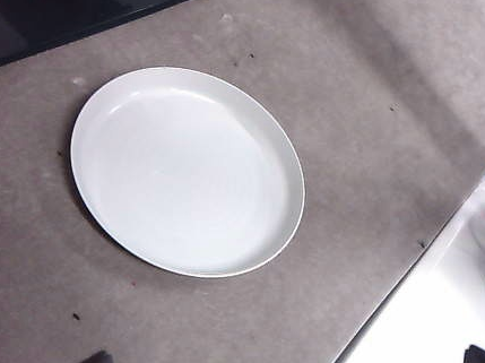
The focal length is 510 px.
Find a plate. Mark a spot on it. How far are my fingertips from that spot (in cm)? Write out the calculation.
Where the fingertips would meet: at (294, 362), depth: about 12.3 cm
Plate: at (187, 171), depth: about 41.8 cm
Ahead = object depth - fingertip depth = 41.8 - 12.3 = 29.5 cm
Right of the fingertips: about -8.5 cm
Down from the fingertips: about -8.5 cm
Distance = sqrt(ahead^2 + right^2 + down^2) = sqrt(29.5^2 + (-8.5)^2 + (-8.5)^2) = 31.9 cm
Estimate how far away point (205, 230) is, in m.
0.41
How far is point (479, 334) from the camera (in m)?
0.50
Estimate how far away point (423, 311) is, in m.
0.48
